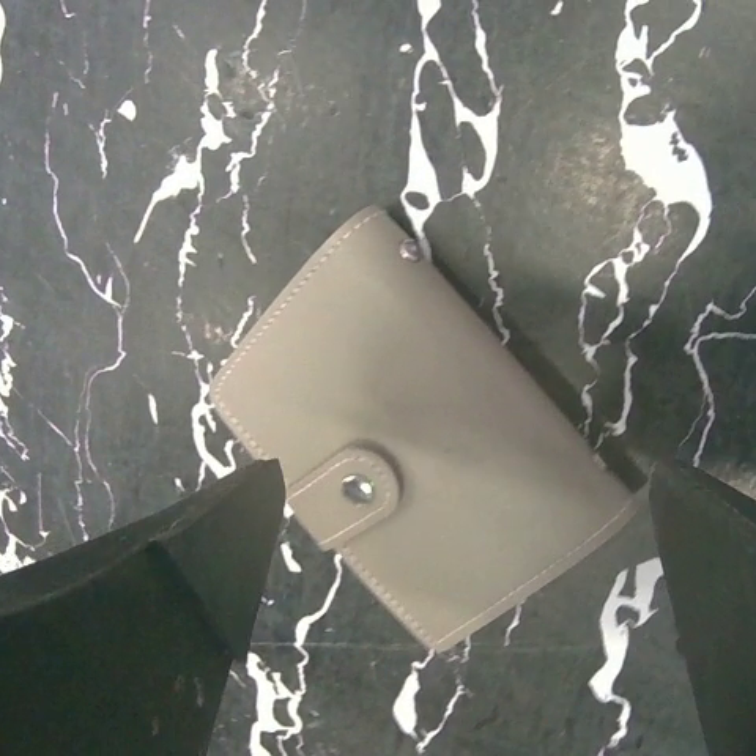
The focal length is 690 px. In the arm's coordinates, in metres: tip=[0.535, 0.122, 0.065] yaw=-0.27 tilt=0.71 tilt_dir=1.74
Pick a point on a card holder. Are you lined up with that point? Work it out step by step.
Card holder: pixel (451, 484)
Where the gripper would land if lowered vertically: (501, 435)
Offset right in the image ≈ -0.014 m
Offset up in the image ≈ -0.014 m
Image right, in the arm's axes = (cos(yaw), sin(yaw)) = (cos(-0.27), sin(-0.27)) = (0.964, -0.267)
Image up, in the arm's axes = (-sin(yaw), cos(yaw)) = (0.267, 0.964)
Move = offset right * image right + offset up * image up = -0.014 * (0.964, -0.267) + (-0.014) * (0.267, 0.964) = (-0.017, -0.010) m
New position = tip + move = (0.535, 0.122) + (-0.017, -0.010) = (0.518, 0.112) m
Distance to move = sqrt((-0.017)^2 + (-0.010)^2) = 0.01972 m
Lined up (within 0.02 m)? 0.01972 < 0.02, so yes
